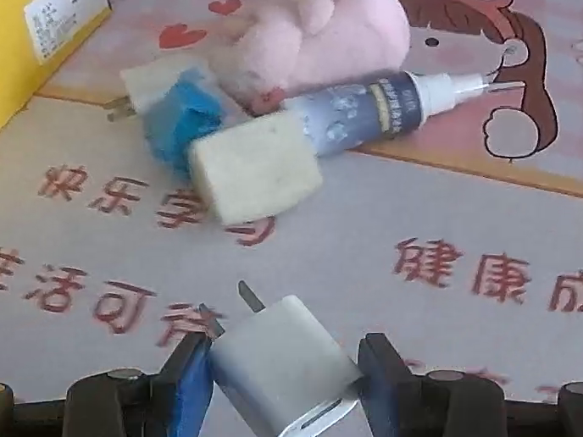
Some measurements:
> From the camera's view, which side of the glue bottle at pixel 372,113 should you push, right or left, to slide it toward the pale block at pixel 253,164?
right
> If the image were rotated 180 degrees, which side of the glue bottle at pixel 372,113 would the pale block at pixel 253,164 be on, right or left?
right
> If you set aside whichever of the white charger plug and the glue bottle at pixel 372,113 is farther from the camera, is the glue bottle at pixel 372,113 what remains?
no
